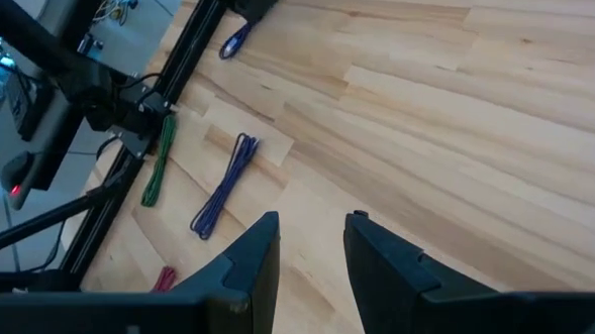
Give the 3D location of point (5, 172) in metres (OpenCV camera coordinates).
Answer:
(-0.771, 0.013, 0.823)

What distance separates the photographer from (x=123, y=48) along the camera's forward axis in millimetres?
3084

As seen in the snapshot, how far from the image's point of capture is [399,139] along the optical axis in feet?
1.175

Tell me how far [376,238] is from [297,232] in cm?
31.6

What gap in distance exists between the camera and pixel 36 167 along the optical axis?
31.31 inches

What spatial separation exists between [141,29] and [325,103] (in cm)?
319.0

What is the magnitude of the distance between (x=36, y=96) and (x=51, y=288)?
53.5 cm

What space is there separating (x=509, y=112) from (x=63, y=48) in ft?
1.906

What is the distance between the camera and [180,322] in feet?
0.114

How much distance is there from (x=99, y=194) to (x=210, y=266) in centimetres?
64.9

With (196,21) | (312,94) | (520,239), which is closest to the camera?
(520,239)

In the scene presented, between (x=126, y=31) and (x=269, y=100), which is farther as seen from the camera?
(x=126, y=31)

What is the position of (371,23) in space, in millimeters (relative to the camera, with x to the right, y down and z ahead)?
(94, -184, 422)

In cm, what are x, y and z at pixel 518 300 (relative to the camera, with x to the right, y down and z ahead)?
(2.6, 1.6, 4.0)

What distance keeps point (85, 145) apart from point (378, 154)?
2.487ft

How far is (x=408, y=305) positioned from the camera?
0.213ft

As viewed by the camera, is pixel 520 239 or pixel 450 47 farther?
pixel 450 47

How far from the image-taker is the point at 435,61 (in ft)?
1.186

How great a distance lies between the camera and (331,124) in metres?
0.412

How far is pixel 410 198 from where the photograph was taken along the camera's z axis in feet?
1.097

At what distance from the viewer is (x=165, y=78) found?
2.106 ft

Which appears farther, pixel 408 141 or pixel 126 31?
pixel 126 31

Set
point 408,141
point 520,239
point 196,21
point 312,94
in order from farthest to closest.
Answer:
point 196,21, point 312,94, point 408,141, point 520,239
